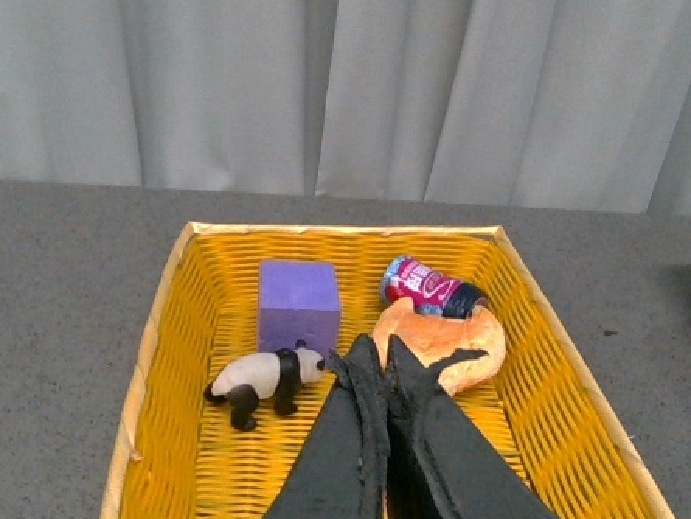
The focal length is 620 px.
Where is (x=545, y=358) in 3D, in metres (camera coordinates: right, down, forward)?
(0.141, 0.070, 0.448)

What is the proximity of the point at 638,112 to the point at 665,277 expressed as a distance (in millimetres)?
177

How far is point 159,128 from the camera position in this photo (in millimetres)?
671

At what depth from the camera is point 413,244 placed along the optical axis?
0.552 meters

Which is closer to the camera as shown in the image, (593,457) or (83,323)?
(593,457)

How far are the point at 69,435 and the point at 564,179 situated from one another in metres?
0.573

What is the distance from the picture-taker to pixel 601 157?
0.701m

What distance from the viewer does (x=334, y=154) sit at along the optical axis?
0.678 meters

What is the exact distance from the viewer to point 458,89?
0.627 metres

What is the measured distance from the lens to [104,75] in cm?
62.2

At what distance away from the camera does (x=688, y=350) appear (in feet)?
1.809

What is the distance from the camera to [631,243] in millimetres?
692

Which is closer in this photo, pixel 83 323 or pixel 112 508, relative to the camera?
pixel 112 508

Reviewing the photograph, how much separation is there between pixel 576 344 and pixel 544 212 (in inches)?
9.06

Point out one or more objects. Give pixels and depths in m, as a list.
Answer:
- yellow tray [151,387]: 0.382 m

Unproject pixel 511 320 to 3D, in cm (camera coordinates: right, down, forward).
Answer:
(13.0, 4.8, 49.6)

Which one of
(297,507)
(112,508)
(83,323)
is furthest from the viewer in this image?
(83,323)

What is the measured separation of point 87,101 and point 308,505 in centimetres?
66.2
